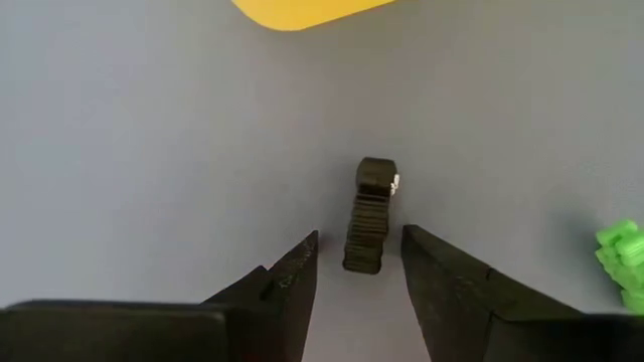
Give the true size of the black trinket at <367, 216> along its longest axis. Around 3.5 centimeters.
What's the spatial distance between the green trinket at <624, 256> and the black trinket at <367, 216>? Around 7.6 centimeters.
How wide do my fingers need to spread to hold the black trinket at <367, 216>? Around 1.1 centimeters.
